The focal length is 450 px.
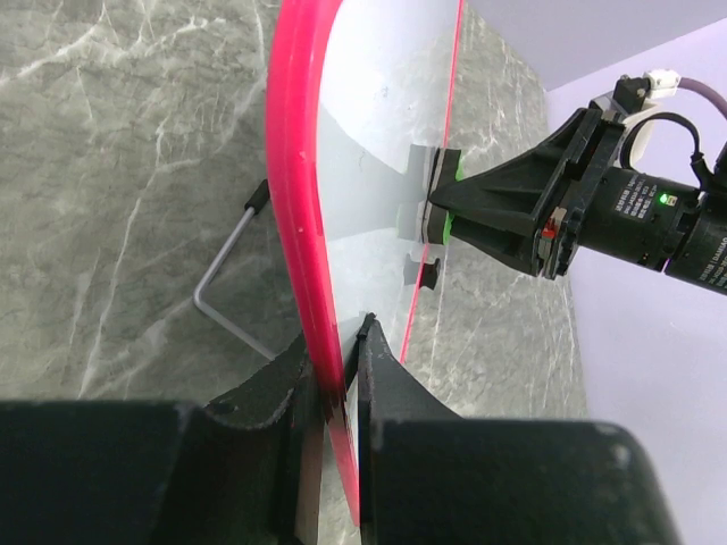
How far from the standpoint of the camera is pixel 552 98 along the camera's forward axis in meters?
0.86

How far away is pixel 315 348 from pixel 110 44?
237 millimetres

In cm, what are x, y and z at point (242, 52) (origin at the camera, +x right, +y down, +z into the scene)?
(-8.3, -15.6, 30.8)

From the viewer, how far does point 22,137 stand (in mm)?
205

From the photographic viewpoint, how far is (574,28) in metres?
0.69

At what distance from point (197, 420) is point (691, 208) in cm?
30.7

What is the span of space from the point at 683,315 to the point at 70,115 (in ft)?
2.71

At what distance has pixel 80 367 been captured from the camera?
0.21 metres

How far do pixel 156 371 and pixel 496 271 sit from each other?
1.408 ft

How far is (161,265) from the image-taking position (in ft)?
0.81

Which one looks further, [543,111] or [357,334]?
[543,111]

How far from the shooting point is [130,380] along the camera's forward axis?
225 mm

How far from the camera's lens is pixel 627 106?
0.31m

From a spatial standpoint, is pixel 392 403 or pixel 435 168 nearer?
pixel 392 403

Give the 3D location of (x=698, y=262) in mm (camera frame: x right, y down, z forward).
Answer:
(198, -7, 259)

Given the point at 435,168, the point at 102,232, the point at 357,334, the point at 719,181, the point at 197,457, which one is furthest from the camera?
the point at 435,168

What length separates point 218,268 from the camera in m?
0.27
